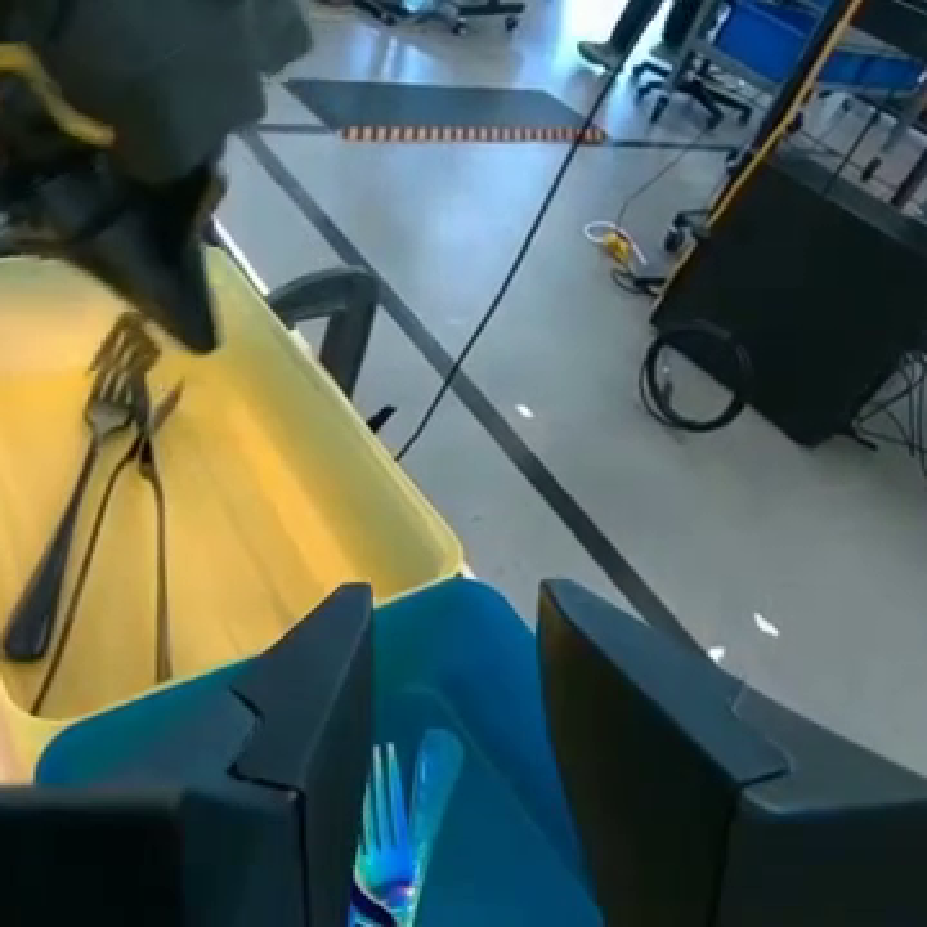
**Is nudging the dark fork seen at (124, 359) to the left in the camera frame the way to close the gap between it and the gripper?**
no

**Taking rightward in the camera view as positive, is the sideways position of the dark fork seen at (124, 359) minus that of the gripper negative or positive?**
negative

